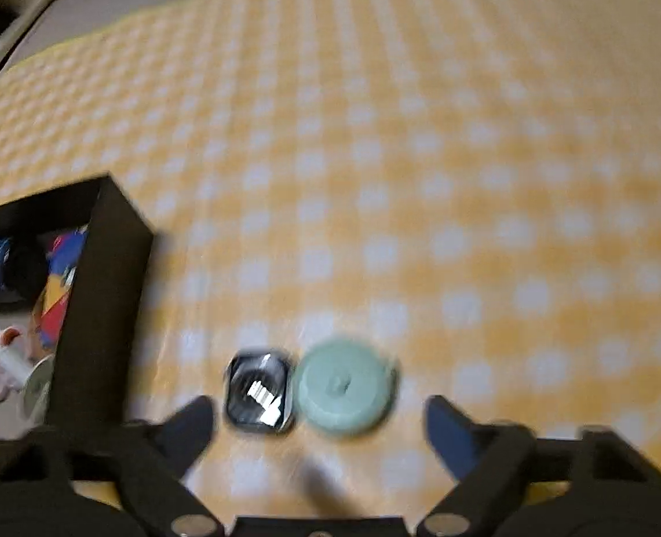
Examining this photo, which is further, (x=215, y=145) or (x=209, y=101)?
(x=209, y=101)

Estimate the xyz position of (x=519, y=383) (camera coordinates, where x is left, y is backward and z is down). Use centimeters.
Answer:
(-9.5, -19.7, 5.7)

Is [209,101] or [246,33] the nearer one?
[209,101]

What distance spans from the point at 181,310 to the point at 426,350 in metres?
0.155

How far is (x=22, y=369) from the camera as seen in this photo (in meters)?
0.236

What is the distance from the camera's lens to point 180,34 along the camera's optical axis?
1.488ft

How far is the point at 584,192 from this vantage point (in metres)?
0.235

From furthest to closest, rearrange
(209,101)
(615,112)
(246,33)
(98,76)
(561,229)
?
(98,76) → (246,33) → (209,101) → (615,112) → (561,229)

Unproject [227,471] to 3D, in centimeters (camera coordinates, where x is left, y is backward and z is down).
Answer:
(5.6, -21.0, 10.9)

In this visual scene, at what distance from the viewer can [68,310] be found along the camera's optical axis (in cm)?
20.3

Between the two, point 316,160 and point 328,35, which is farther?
point 328,35

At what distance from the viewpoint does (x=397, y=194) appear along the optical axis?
0.874 feet

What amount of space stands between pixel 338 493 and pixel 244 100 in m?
0.316

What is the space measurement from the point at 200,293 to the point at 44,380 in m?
0.123

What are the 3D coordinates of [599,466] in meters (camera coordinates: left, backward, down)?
(-0.057, -0.071, 0.040)

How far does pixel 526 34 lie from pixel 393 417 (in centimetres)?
33.1

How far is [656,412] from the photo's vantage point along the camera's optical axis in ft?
0.552

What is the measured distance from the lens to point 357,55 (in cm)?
34.7

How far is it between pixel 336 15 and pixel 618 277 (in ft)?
1.167

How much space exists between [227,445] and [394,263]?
139mm

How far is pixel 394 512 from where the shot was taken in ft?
0.600

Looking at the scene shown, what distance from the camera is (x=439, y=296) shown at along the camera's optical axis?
0.229 metres

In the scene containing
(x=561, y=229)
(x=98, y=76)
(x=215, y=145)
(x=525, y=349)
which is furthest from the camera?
(x=98, y=76)
